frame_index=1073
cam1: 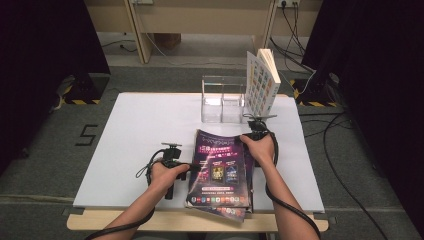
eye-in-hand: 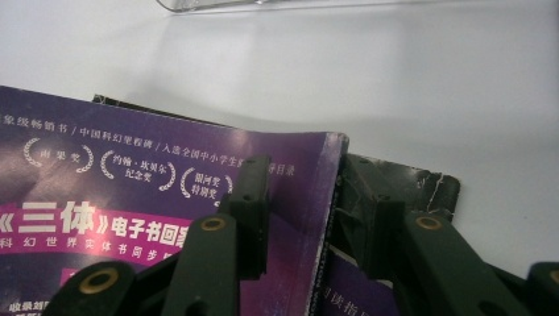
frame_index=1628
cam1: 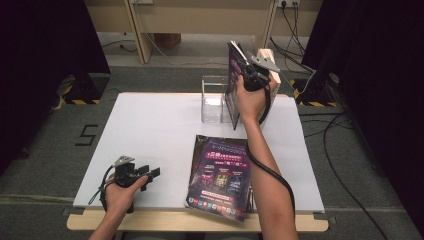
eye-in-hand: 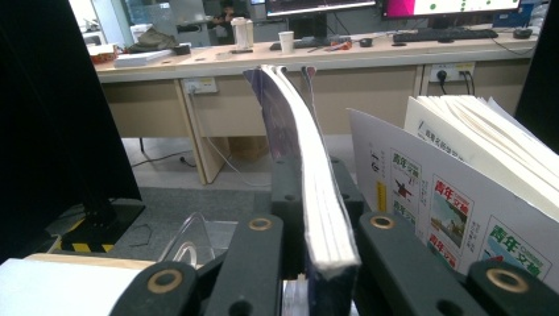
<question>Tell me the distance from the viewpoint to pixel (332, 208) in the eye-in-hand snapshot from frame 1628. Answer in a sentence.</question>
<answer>Seen from the camera, pixel (332, 208) in the eye-in-hand snapshot from frame 1628 lies at a depth of 2.8 inches.</answer>
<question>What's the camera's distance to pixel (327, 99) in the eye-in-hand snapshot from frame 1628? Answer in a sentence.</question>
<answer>The camera is separated from pixel (327, 99) in the eye-in-hand snapshot from frame 1628 by 55.0 inches.</answer>
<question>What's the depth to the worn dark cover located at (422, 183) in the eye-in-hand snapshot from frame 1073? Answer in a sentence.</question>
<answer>The worn dark cover located at (422, 183) in the eye-in-hand snapshot from frame 1073 is at a depth of 4.2 inches.</answer>
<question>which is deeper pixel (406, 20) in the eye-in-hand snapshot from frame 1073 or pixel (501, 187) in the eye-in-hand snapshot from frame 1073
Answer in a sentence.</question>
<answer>Seen from the camera, of pixel (406, 20) in the eye-in-hand snapshot from frame 1073 and pixel (501, 187) in the eye-in-hand snapshot from frame 1073 the further one is pixel (406, 20) in the eye-in-hand snapshot from frame 1073.</answer>
